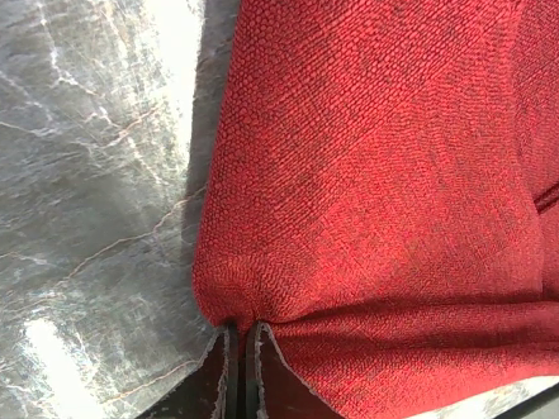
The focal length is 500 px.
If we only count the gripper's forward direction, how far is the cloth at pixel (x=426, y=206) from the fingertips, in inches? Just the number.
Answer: 1.2
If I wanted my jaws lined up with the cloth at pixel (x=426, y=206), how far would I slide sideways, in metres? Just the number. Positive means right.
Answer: 0.056
